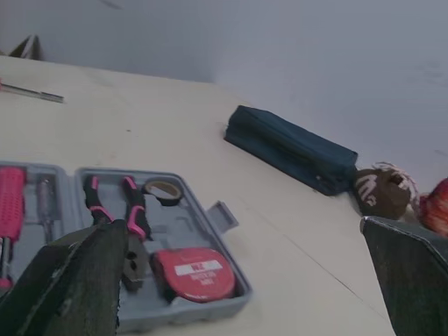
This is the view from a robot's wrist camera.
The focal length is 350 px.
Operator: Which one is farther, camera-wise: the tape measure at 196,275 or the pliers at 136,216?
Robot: pliers
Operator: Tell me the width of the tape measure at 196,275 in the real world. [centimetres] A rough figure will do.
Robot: 6
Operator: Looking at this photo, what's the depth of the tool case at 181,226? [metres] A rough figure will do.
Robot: 0.34
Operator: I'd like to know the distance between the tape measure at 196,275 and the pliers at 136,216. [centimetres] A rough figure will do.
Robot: 9
